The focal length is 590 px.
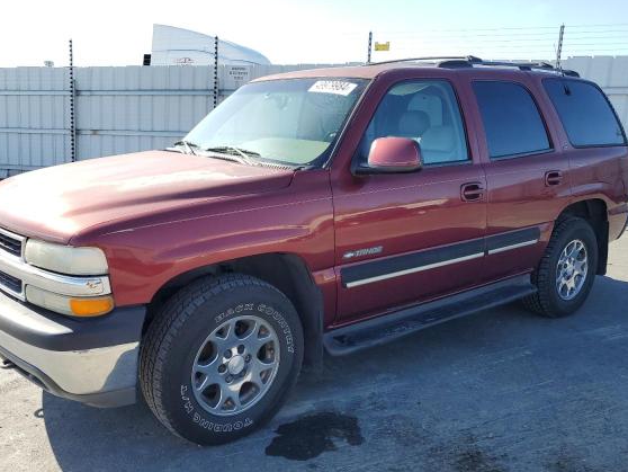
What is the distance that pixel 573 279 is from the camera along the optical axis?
509 centimetres

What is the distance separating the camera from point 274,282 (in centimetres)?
329

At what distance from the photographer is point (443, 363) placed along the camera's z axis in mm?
4105

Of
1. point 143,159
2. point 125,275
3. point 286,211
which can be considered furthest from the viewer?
point 143,159

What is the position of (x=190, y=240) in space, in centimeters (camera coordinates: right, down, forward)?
(-57, 2, 272)

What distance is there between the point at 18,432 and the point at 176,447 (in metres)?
0.86

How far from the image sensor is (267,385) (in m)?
3.14

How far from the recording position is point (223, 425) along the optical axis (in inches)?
117

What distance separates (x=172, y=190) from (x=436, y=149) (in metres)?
1.79

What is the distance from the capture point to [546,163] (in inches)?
178

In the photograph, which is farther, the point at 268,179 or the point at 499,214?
the point at 499,214

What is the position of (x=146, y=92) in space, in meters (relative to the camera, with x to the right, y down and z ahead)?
(-3.53, -3.02, 12.45)

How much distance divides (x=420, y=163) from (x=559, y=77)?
2.39 meters

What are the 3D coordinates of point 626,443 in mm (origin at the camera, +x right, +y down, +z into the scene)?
(1620, 1075, 3126)

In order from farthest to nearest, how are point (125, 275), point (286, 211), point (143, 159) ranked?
point (143, 159) → point (286, 211) → point (125, 275)

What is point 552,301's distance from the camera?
488cm

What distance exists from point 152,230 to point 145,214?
9cm

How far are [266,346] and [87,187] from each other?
124 cm

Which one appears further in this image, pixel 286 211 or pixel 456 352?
pixel 456 352

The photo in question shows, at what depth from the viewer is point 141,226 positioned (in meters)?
2.59

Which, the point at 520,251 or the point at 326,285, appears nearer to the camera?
the point at 326,285

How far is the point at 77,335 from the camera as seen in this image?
249 cm

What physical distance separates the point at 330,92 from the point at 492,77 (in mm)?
1393
